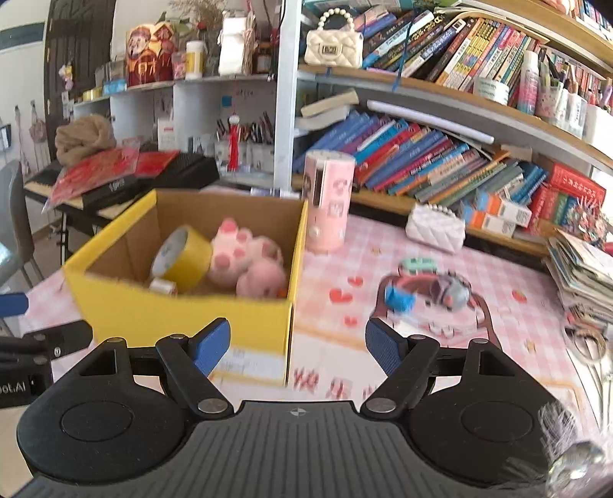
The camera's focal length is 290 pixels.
quick q: point (225, 248) under 70 cm from the cam? Write 1 for yes and 0 for no. 1
What's the depth to point (266, 99) in centimeters? Just the number. 87.8
Point (425, 72) or point (72, 208), which one's closer? point (425, 72)
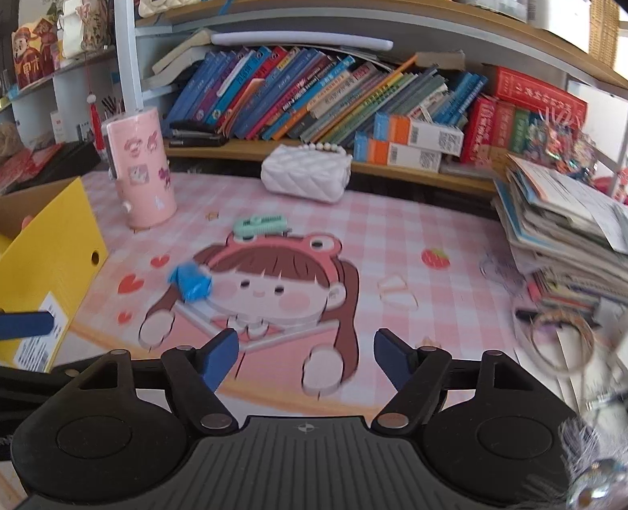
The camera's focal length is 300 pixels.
quick q: point (418, 323) under 39 cm from the cam? Write 1 for yes and 0 for no. 1
What's the depth to point (213, 26) in centimeters? Just the number. 46.2
Point (486, 327) or point (449, 241), which one's closer? point (486, 327)
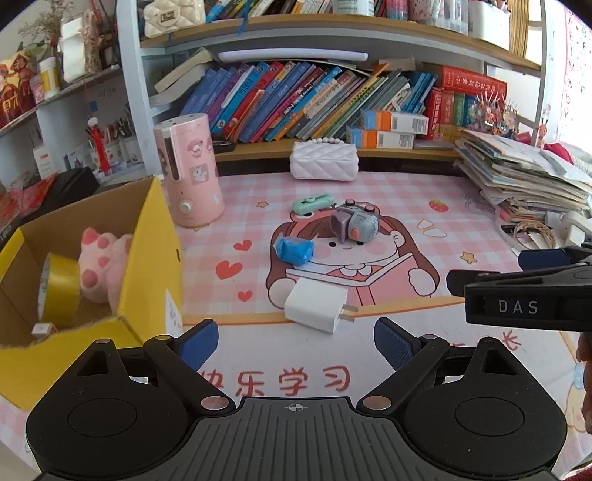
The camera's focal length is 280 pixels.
quick q: point (532, 236) under 70 cm from the cam? Write 1 for yes and 0 for no. 1
What's the depth to point (306, 298) in centimeters? Just the number. 25.9
Point (220, 307) or point (150, 94), which one's closer? point (220, 307)
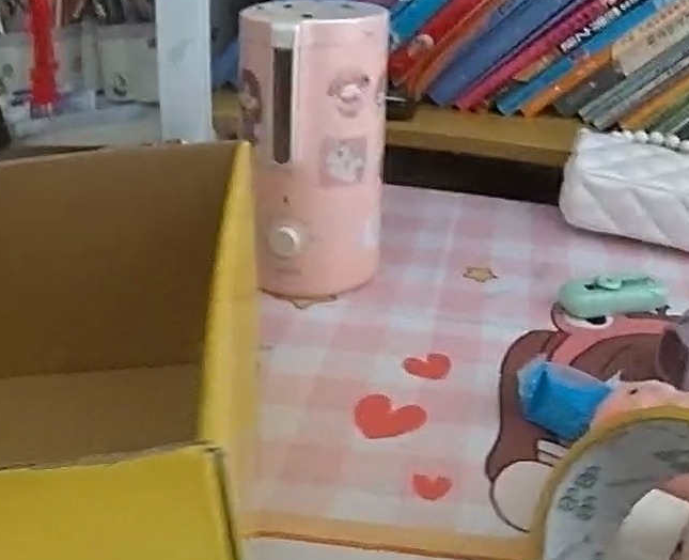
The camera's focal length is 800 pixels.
quick q: point (230, 0) under 100 cm from the cam? Write 1 for yes and 0 for no. 1
What's the depth to point (17, 202) in centimeters? Just the number. 35.8
Point (452, 19) or point (311, 442), which one's closer? point (311, 442)
